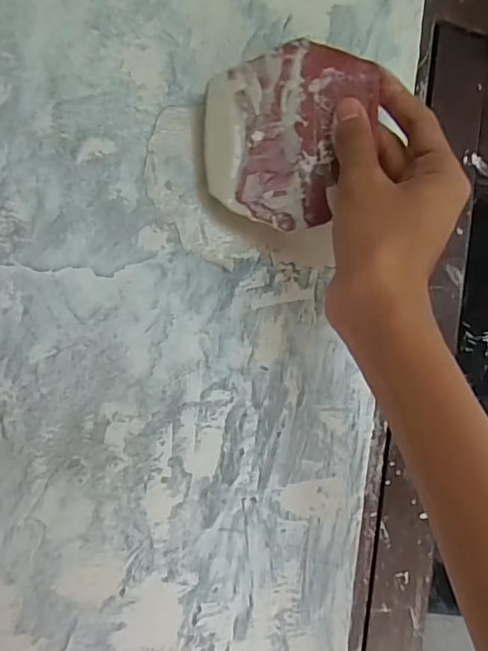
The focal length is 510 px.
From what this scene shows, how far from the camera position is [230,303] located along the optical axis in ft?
1.023

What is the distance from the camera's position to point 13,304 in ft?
0.890

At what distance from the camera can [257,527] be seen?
32.1 centimetres

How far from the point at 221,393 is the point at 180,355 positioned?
0.116 ft

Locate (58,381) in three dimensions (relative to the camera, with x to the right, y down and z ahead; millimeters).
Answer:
(-101, 31, 280)

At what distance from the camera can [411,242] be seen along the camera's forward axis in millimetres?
236

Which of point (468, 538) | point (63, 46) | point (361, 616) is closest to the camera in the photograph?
point (468, 538)

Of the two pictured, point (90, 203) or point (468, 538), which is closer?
point (468, 538)

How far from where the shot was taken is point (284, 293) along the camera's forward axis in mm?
323

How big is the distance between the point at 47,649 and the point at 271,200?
0.277 m

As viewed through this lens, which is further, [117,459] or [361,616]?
[361,616]

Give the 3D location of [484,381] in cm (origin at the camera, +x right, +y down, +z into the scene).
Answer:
(20.2, 4.8, 43.1)

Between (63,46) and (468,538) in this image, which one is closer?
(468,538)

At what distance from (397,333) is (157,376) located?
140mm

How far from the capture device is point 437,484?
225mm

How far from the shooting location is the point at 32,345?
0.903 ft

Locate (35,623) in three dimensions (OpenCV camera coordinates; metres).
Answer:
(-0.113, 0.162, 0.279)

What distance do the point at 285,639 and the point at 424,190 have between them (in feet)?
0.931

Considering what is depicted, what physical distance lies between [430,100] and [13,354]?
0.347 m

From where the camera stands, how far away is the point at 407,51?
1.125 feet

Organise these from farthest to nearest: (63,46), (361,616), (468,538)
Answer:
(361,616), (63,46), (468,538)

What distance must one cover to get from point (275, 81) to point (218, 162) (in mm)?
54

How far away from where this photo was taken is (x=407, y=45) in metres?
0.342
